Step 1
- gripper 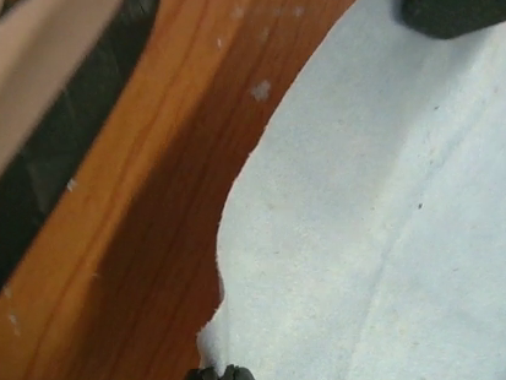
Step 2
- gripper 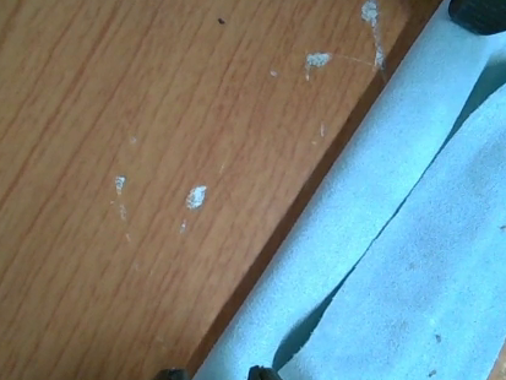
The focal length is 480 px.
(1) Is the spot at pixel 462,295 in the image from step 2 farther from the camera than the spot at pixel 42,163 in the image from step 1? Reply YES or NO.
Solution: YES.
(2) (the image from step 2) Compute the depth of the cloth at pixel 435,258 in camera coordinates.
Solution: ~12.5 centimeters.
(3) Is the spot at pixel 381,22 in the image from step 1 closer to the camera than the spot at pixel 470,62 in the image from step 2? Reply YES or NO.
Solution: YES.
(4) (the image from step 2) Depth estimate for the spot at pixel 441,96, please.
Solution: ~13.2 centimeters.
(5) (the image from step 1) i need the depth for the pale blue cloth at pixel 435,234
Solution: ~12.7 centimeters.
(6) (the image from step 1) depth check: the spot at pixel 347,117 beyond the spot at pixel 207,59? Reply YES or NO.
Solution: NO.
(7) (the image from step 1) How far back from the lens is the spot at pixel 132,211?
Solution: ~12.5 centimeters.
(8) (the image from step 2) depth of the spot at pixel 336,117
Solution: ~12.7 centimeters.
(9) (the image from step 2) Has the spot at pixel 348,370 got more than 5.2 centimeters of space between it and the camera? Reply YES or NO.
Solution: YES.
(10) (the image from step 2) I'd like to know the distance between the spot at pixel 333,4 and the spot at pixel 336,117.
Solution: ~3.1 centimeters.
